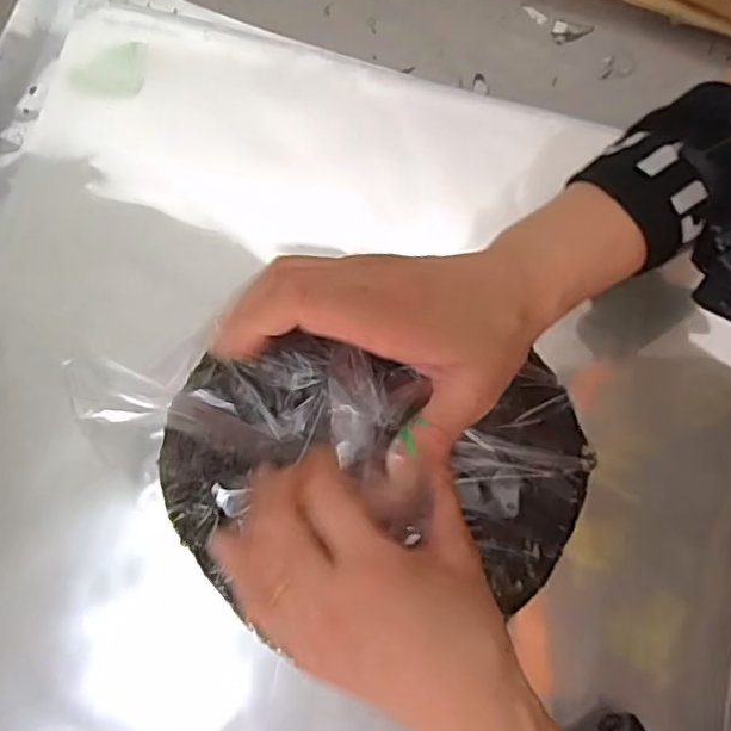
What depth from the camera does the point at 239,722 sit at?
34.3cm

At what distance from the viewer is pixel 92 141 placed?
0.373 m

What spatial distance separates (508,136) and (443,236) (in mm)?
70

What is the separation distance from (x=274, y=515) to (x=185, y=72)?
0.266 m

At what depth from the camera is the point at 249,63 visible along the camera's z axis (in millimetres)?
389

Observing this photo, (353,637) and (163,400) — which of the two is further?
(163,400)

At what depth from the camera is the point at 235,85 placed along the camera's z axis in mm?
388

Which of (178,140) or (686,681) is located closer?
(178,140)

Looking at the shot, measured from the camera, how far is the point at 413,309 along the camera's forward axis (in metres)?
0.301

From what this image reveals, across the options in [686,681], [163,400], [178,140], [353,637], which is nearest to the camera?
[353,637]

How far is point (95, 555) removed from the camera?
1.157 ft

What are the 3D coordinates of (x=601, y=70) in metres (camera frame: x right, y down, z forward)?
(0.144, -0.186, 0.436)

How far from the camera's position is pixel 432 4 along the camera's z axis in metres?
0.430

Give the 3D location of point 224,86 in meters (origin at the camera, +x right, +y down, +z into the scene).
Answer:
(-0.086, -0.170, 0.387)

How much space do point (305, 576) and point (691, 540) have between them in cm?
30.0

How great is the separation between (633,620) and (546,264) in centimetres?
28.3

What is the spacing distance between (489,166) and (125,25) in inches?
9.38

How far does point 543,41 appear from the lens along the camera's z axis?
43.6 cm

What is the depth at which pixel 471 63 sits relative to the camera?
0.425 meters

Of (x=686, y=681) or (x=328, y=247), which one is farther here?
(x=686, y=681)

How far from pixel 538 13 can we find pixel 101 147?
0.947ft

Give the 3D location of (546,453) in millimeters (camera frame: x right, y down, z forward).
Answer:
(88, 43, 359)

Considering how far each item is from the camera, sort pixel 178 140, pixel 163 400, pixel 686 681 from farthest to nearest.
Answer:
pixel 686 681
pixel 178 140
pixel 163 400
